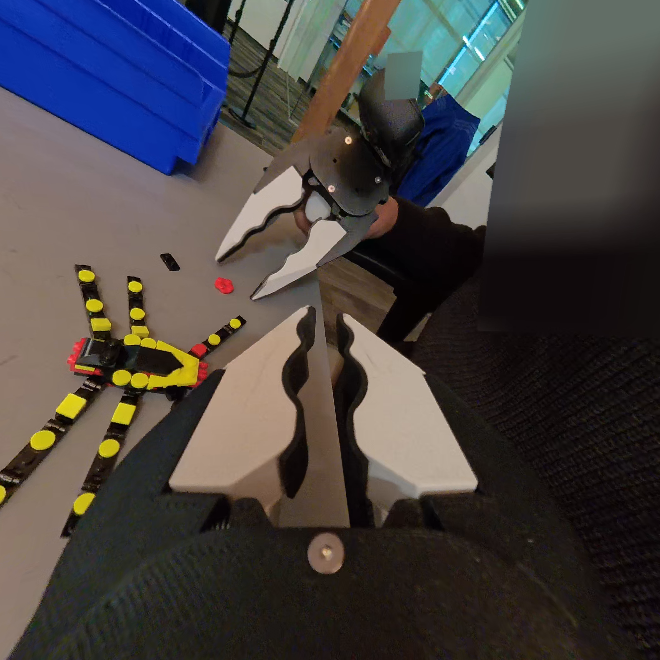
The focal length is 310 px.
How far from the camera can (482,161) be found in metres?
2.68

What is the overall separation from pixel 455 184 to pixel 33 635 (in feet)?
11.07

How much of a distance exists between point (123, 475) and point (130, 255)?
219 millimetres

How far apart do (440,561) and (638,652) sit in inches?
6.45

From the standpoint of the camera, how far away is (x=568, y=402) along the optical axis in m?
0.18

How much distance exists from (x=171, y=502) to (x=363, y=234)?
258 millimetres

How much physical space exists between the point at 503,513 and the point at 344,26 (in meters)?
5.86

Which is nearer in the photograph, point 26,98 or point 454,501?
point 454,501

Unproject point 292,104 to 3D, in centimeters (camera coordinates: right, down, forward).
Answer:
(-48.7, -296.4, 420.8)

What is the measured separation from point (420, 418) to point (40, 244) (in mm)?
252

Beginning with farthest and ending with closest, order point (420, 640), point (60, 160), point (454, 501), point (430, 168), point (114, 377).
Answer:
point (430, 168)
point (60, 160)
point (114, 377)
point (454, 501)
point (420, 640)

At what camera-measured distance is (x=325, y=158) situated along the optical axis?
266mm

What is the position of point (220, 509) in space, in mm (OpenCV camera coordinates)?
(-21, 35, 60)

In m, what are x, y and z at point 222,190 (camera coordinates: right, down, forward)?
(-0.127, -0.165, 0.377)

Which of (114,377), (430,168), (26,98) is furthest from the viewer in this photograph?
(430,168)

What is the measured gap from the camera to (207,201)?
34.1 cm

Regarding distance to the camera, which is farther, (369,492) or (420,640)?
(369,492)

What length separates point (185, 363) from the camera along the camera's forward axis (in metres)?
0.18

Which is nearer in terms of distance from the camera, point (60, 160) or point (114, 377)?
point (114, 377)

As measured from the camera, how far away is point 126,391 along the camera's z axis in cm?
16.5

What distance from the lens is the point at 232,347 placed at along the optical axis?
0.24 metres

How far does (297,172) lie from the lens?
10.53 inches

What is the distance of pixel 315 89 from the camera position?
16.454ft
